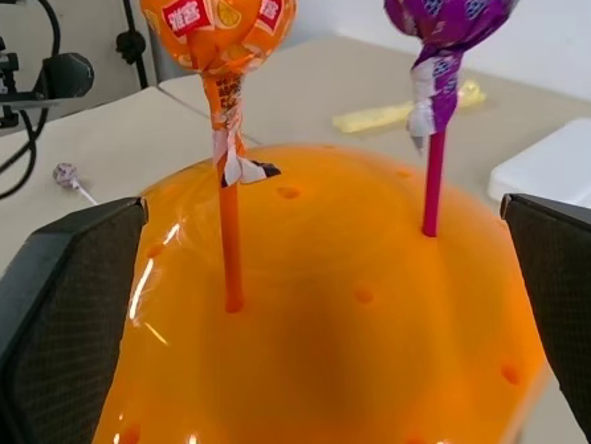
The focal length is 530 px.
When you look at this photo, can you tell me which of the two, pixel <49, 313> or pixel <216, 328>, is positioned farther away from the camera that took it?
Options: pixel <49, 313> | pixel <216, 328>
pixel <216, 328>

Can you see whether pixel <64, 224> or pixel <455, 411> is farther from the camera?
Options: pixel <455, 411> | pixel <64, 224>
pixel <455, 411>

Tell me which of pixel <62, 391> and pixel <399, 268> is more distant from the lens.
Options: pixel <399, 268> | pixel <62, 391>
pixel <399, 268>

